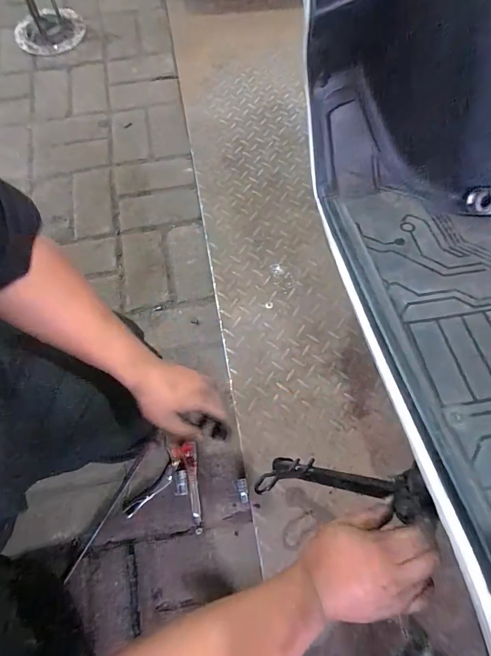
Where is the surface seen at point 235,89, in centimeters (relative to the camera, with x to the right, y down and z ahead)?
(-2.8, -67.4, 100.2)

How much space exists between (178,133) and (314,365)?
0.713 metres

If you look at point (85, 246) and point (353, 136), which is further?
point (85, 246)

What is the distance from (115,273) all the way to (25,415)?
1.417ft

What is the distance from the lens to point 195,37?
43.06 inches

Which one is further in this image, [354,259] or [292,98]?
[292,98]

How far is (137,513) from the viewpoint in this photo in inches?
24.54

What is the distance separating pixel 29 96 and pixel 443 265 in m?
1.199

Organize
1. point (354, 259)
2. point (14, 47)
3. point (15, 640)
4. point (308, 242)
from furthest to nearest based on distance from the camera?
point (14, 47), point (308, 242), point (15, 640), point (354, 259)

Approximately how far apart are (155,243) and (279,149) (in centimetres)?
41.3

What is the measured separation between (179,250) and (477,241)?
606 mm

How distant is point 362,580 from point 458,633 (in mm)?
447

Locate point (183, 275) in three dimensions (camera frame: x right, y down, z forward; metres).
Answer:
(-0.141, -0.119, 0.802)

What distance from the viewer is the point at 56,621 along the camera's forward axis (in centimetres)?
55.0

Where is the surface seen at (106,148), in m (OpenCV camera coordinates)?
(-0.373, -0.482, 0.951)

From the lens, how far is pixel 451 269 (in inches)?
14.47

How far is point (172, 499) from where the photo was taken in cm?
62.7

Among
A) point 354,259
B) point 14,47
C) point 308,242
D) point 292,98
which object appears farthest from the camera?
point 14,47

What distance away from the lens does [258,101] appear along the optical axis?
0.983 metres

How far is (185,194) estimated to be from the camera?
2.898 feet

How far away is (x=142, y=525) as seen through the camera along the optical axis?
2.041 feet

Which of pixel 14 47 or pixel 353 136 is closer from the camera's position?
pixel 353 136

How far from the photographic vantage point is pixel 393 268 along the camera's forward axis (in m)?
0.372
